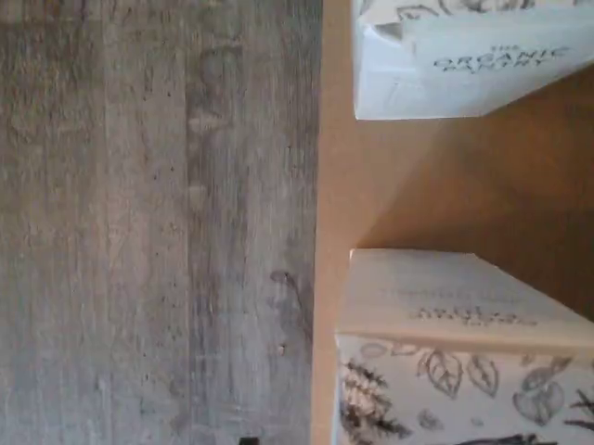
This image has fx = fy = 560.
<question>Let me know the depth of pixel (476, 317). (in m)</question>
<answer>0.136 m.</answer>
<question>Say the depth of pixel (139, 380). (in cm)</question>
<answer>About 39.5 cm.</answer>
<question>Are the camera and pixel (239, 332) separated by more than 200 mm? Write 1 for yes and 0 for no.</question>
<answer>1</answer>
